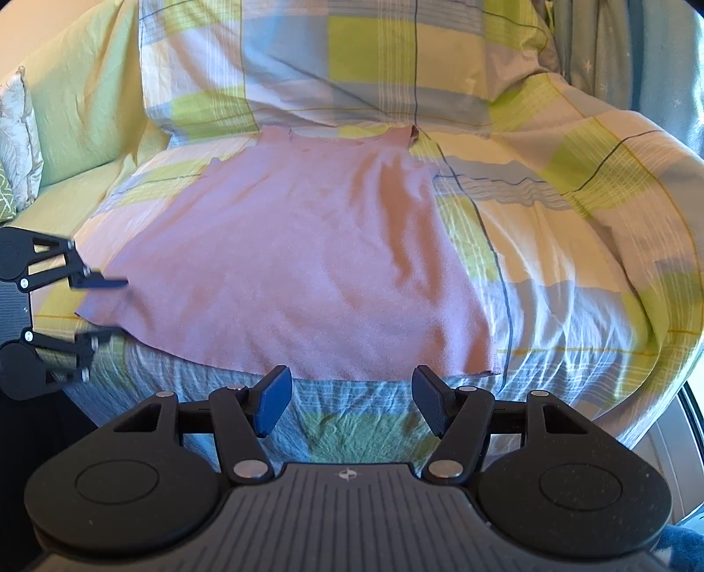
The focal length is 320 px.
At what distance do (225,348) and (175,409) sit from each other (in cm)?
18.1

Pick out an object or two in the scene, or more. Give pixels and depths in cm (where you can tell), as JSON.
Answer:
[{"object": "checked sheet", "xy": [549, 264], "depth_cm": 28.4}, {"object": "patterned cushion", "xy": [17, 145]}]

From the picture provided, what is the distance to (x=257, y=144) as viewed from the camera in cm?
52.8

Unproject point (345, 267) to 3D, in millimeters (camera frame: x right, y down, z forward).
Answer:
(-3, -25, 284)

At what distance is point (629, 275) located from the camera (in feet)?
0.89

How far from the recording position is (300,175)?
0.41m

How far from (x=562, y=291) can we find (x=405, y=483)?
0.28 meters

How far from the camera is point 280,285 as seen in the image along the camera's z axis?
10.83 inches

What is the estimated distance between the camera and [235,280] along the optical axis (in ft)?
0.91

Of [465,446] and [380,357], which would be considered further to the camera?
[380,357]

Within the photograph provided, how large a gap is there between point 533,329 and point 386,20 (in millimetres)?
609

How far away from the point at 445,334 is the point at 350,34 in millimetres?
586

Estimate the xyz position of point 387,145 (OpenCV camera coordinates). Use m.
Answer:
(0.062, -0.242, 0.486)

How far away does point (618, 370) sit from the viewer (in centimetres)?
24.8

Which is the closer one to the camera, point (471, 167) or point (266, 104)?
point (471, 167)

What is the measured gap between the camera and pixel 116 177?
57.0 cm

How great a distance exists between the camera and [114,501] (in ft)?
0.12

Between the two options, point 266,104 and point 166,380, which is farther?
point 266,104
